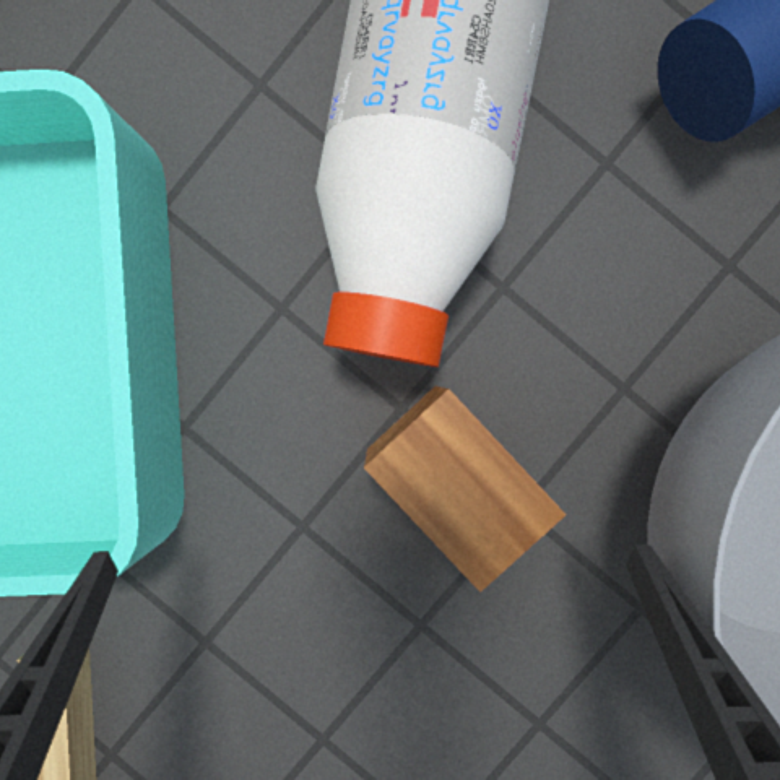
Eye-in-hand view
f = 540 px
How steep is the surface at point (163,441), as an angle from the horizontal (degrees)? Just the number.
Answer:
90
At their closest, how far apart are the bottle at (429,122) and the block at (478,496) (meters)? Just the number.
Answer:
0.006
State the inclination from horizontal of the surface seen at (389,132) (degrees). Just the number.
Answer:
17
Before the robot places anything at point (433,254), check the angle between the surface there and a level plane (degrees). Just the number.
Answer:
34
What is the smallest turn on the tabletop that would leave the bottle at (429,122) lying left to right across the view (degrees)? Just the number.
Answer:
79
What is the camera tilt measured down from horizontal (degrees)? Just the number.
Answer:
88
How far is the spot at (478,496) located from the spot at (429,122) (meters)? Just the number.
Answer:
0.085
